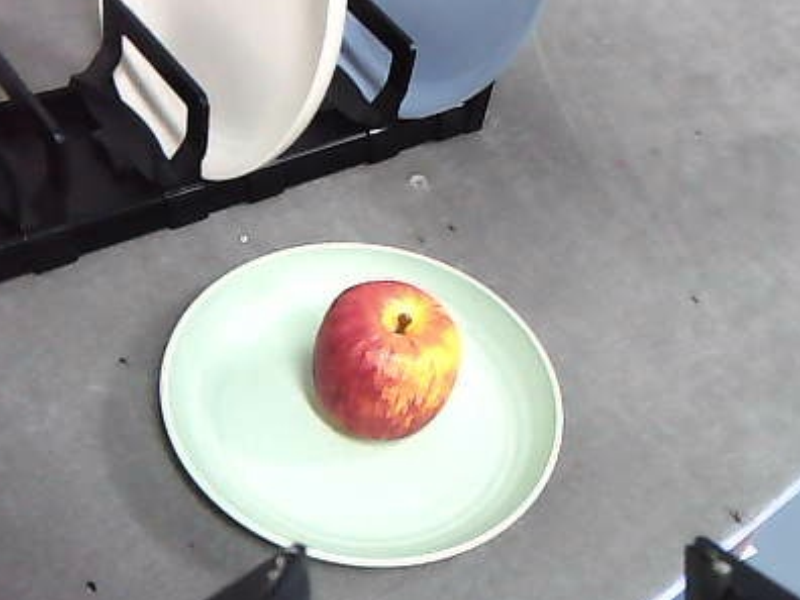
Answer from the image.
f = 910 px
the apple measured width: 0.073 metres
